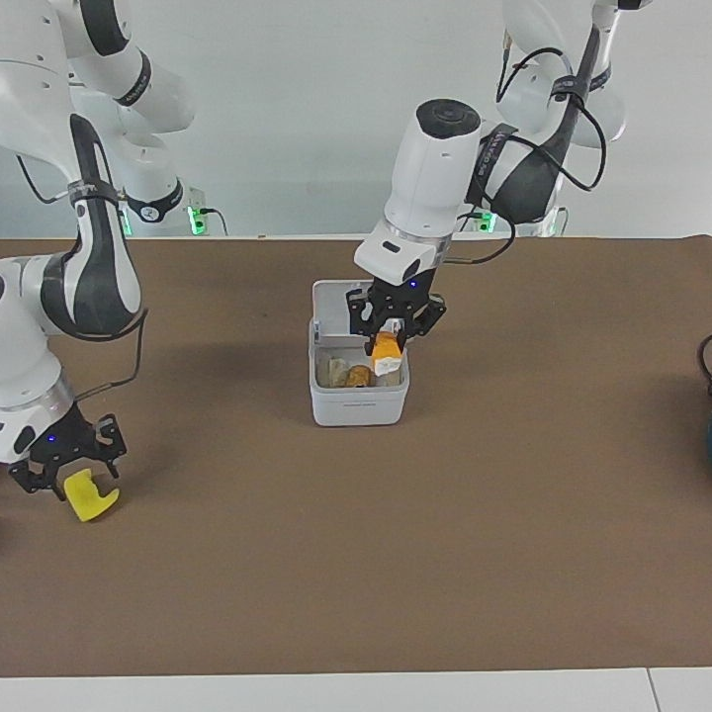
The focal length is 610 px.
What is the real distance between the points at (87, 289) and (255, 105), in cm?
117.9
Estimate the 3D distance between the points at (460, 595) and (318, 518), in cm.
22.6
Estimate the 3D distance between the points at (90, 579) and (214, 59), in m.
1.297
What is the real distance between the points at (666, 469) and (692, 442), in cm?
7.8
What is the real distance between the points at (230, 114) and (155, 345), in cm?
90.2
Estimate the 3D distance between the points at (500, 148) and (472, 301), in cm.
49.3
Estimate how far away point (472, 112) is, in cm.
64.2
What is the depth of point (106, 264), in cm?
68.9
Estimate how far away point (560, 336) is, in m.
1.102
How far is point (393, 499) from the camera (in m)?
0.920
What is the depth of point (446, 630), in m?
0.816
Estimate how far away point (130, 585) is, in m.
0.840
